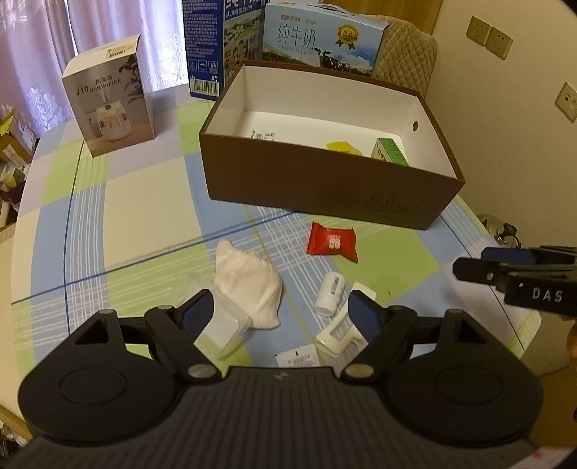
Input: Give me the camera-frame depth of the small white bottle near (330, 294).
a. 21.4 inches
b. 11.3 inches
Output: b. 11.3 inches
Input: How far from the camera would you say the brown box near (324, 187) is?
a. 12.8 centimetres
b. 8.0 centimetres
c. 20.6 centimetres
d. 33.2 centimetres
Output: d. 33.2 centimetres
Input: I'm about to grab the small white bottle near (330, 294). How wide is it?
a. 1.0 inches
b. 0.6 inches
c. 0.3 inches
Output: a. 1.0 inches
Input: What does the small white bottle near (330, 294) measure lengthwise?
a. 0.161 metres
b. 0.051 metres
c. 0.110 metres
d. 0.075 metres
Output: b. 0.051 metres
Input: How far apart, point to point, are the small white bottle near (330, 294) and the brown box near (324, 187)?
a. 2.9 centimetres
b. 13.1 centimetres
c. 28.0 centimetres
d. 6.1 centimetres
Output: b. 13.1 centimetres
